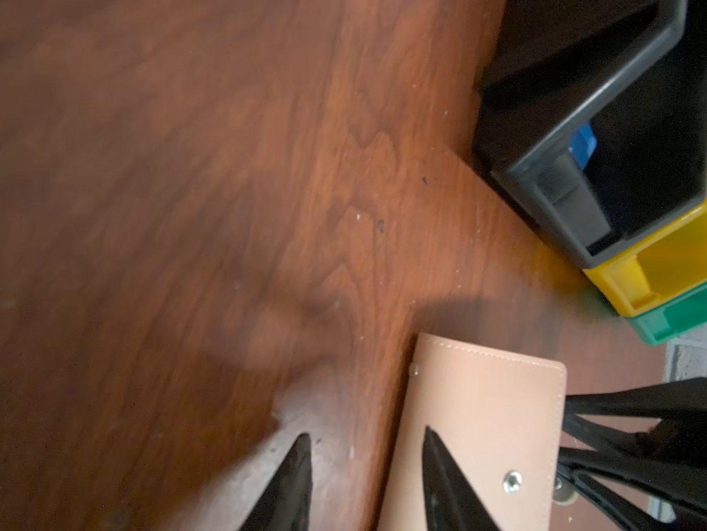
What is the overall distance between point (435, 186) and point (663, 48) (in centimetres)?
8.8

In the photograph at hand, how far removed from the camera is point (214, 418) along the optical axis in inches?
3.59

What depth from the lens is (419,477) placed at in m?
0.12

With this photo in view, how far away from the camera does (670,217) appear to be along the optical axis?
0.16 meters

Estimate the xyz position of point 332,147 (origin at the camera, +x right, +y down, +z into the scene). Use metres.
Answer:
(-0.008, -0.041, 0.114)

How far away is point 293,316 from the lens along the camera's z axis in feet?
0.35

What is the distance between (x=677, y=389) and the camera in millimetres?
143

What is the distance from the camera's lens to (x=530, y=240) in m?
0.21

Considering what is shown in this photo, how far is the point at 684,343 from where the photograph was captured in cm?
54.8

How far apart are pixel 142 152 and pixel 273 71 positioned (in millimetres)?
48

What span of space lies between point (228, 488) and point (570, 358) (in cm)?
29.1

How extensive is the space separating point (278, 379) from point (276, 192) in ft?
0.20

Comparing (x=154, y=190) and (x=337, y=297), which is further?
(x=337, y=297)

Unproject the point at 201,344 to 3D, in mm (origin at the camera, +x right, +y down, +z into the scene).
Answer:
(-45, 22, 89)

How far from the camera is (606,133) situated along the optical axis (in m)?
0.20

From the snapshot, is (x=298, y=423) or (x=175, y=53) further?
(x=298, y=423)

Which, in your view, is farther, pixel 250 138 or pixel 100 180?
pixel 250 138

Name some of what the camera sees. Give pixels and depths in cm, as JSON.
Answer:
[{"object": "holder", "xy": [480, 414], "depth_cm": 12.8}]
